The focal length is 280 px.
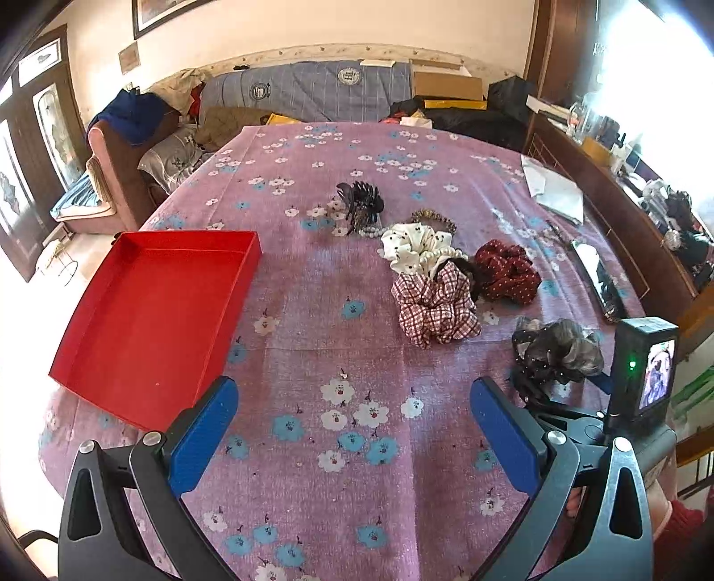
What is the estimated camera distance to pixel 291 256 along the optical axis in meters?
0.317

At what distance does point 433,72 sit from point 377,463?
1.412m

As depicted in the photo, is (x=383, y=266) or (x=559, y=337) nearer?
(x=559, y=337)

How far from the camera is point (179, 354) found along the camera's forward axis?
23.0cm

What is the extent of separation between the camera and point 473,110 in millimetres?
988

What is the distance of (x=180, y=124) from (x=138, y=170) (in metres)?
0.482

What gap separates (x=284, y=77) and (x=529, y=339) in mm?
1816

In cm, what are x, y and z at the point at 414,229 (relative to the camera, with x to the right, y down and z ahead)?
(6.7, -7.8, 29.7)

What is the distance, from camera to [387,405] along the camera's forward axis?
217 mm

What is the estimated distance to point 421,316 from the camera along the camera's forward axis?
23.8 centimetres

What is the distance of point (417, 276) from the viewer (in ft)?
0.854

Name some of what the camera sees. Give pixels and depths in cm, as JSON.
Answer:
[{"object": "red tray", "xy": [147, 313], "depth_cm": 25.6}, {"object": "purple floral sheet", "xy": [313, 277], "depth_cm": 29.7}]

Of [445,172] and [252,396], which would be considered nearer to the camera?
[252,396]

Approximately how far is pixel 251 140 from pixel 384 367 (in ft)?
2.015

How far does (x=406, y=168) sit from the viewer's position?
18.15 inches

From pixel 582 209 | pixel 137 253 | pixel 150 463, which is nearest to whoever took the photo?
pixel 150 463

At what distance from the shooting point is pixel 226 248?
310mm

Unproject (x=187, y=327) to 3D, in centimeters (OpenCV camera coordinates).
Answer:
(-17.6, 3.0, 24.9)
